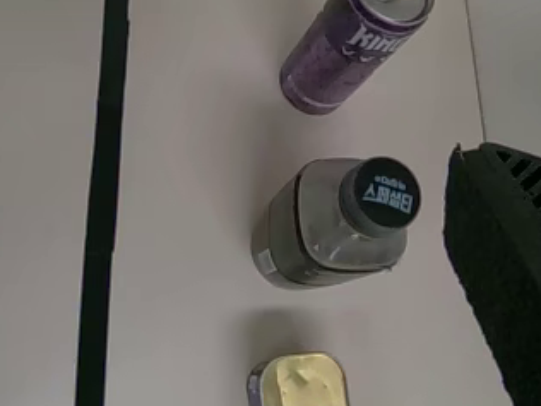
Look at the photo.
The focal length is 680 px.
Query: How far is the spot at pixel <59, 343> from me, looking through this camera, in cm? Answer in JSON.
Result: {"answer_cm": 44.3}
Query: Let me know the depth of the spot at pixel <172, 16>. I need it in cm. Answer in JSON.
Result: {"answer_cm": 51.9}
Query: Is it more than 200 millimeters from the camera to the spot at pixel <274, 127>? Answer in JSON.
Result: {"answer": true}
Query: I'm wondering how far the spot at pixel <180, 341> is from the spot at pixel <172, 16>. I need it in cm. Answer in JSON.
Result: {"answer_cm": 24.6}
